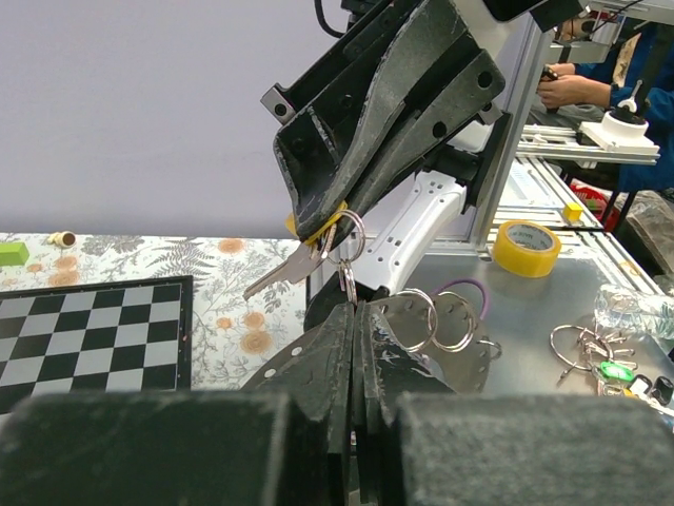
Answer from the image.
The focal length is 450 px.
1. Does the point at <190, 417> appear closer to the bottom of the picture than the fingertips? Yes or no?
Yes.
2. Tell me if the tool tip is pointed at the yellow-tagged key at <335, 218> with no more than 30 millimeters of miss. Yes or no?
Yes.
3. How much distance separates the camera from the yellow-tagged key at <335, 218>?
That's 162 millimeters.
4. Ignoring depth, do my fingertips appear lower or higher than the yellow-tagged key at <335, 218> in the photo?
The fingertips are lower in the photo.
